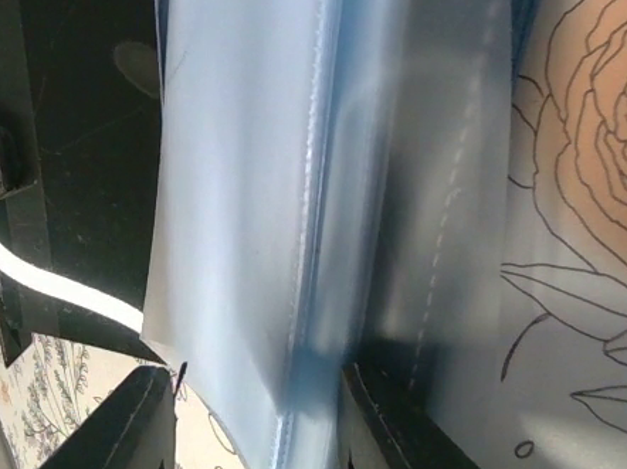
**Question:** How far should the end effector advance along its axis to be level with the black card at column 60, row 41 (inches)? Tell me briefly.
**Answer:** The black card at column 60, row 41: 2.4 in.

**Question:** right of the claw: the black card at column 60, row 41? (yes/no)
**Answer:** no

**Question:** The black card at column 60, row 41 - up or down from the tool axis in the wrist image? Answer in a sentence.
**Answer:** It's up.

